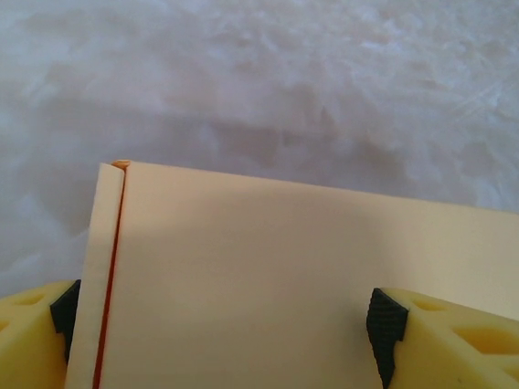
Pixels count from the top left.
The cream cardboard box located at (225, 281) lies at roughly 4 inches from the camera.
